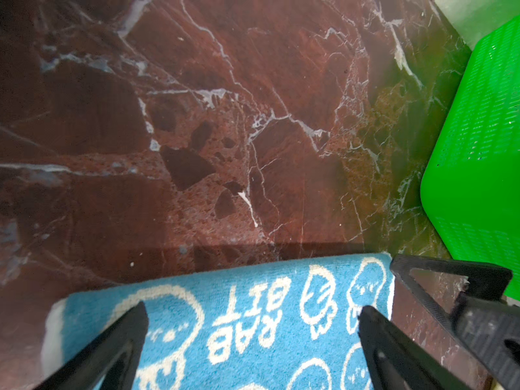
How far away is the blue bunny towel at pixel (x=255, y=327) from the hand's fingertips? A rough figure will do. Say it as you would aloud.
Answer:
six centimetres
